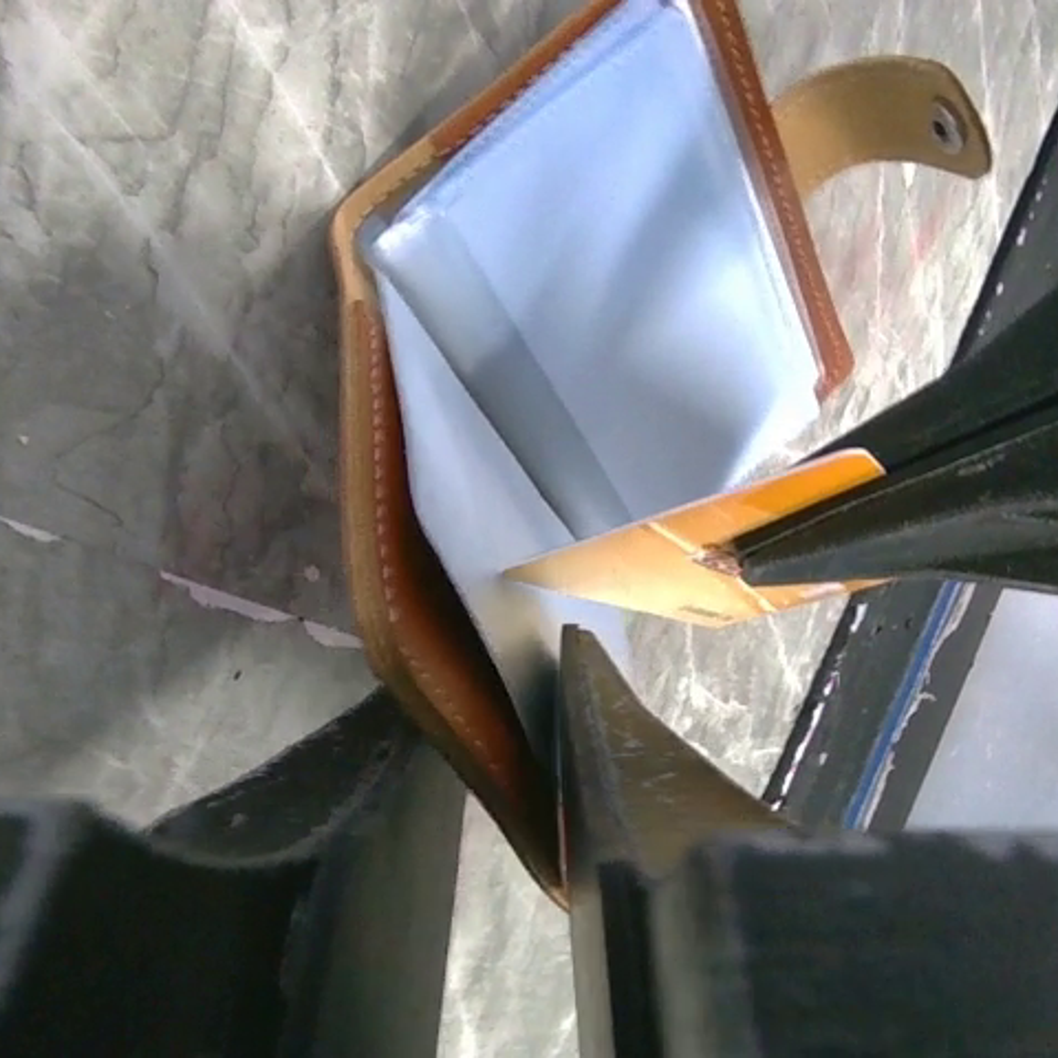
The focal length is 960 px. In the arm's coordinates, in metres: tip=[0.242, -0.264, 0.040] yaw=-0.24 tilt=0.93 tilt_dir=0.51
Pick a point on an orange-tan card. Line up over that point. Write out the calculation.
Orange-tan card: at (651, 567)
Spot straight below the gripper: (394, 590)
Offset right in the image ≈ 0.014 m
Offset up in the image ≈ 0.014 m
Image right, in the arm's axes = (cos(yaw), sin(yaw)) = (cos(-0.24), sin(-0.24)) = (0.971, -0.238)
Image up, in the arm's axes = (-sin(yaw), cos(yaw)) = (0.238, 0.971)
Move = offset right × image right + offset up × image up = 0.014 × (0.971, -0.238) + 0.014 × (0.238, 0.971) = (0.017, 0.010) m
Target = tip + move = (0.242, -0.264) + (0.017, 0.010) = (0.259, -0.254) m
Length of the move = √(0.017² + 0.010²) = 0.01972 m
Lined up before the move (within 0.02 m)? 0.01972 < 0.02, so yes
